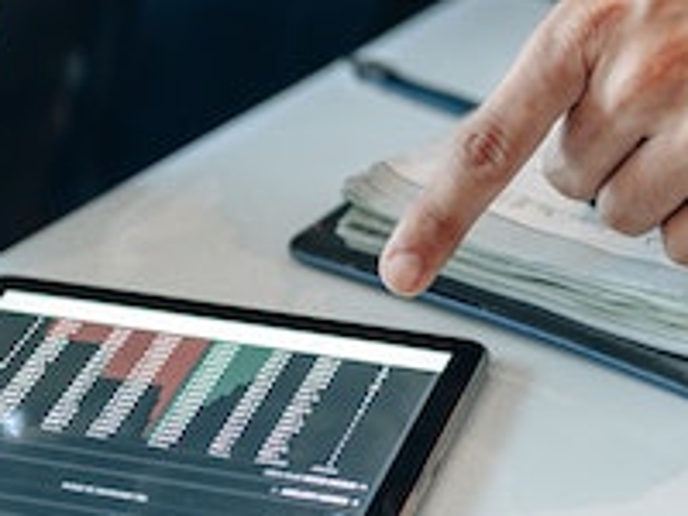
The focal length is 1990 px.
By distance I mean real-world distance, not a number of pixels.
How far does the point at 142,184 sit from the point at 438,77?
169 millimetres

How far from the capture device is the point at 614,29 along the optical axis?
0.73 m

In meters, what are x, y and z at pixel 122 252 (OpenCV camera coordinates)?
(-0.10, 0.00, 0.89)

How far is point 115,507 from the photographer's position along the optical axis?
691 mm

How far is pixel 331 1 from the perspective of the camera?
127 cm

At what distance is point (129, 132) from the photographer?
130 cm

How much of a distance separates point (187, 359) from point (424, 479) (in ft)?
0.38

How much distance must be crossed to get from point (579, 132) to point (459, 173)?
0.05m

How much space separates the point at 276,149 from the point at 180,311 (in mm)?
182

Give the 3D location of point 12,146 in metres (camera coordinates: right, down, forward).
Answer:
(-0.23, -0.08, 1.40)

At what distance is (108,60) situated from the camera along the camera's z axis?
4.24 ft

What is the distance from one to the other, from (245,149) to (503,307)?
0.22 meters

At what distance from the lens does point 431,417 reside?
724 mm

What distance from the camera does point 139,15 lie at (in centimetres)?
126

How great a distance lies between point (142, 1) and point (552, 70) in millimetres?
577

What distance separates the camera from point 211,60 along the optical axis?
127 centimetres

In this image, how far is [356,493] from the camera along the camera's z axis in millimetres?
685

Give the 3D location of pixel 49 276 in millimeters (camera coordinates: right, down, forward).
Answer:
(-128, 8, 881)
